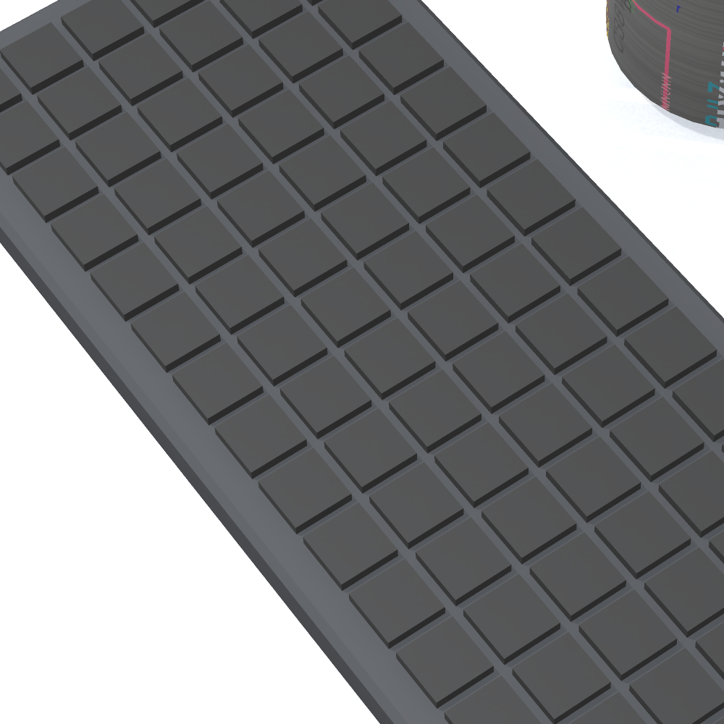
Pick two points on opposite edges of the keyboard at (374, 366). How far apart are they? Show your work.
Real span: about 13.1 cm
Edges: (205, 501), (600, 189)
Apparent span = sqrt((600 - 205)^2 + (501 - 189)^2) = 503 px
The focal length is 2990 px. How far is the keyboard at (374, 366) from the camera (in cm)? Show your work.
Distance = focal length * real span / apparent span = 2990 * 13.1 / 503 = 77.9 cm
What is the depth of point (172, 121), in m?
0.775
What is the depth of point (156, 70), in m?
0.785
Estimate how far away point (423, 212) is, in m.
0.755
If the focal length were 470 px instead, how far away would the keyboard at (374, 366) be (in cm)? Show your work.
Distance = focal length * real span / apparent span = 470 * 13.1 / 503 = 12.2 cm
